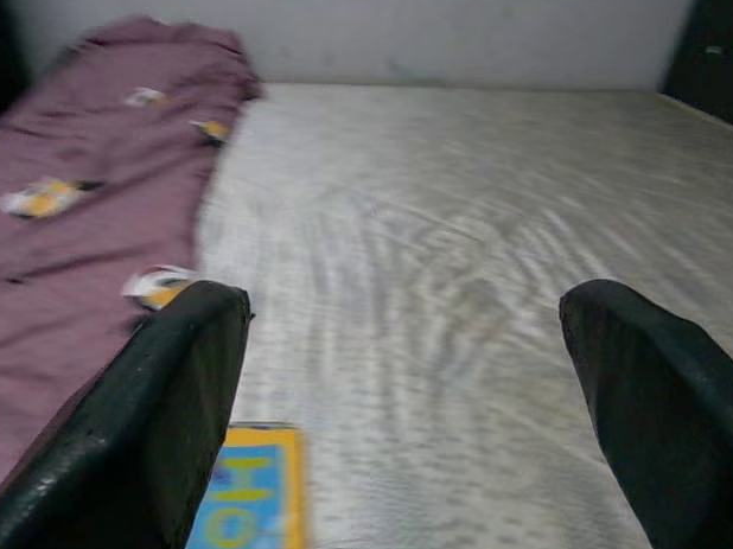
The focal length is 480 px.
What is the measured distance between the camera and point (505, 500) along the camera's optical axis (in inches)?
15.06

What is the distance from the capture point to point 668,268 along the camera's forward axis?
664 millimetres

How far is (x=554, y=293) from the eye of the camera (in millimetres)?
604

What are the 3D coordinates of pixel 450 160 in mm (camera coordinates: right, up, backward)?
(161, 220, -929)

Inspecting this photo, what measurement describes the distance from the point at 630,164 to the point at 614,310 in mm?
1033

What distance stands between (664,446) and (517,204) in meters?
0.767

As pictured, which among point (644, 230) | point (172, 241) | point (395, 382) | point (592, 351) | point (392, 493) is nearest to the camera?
point (592, 351)

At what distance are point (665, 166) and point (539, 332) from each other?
659mm

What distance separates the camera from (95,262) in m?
0.573

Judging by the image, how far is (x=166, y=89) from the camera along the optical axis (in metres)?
1.061

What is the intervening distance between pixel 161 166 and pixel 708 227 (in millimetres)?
888

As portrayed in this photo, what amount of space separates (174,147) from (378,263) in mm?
457

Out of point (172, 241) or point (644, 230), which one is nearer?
point (172, 241)

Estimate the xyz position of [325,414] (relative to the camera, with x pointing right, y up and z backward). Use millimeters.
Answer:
(-37, -127, -443)

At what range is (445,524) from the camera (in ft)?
1.202

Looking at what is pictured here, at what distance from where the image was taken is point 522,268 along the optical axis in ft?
2.117

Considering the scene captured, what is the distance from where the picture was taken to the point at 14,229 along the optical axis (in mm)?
642

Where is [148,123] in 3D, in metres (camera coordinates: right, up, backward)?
(-0.413, 0.286, -0.915)

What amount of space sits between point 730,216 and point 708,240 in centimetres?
11.9

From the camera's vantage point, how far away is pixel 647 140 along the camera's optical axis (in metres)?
1.090

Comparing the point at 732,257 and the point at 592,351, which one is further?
the point at 732,257

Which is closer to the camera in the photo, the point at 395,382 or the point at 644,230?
the point at 395,382

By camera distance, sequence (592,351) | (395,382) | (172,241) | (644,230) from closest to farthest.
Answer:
(592,351)
(395,382)
(172,241)
(644,230)
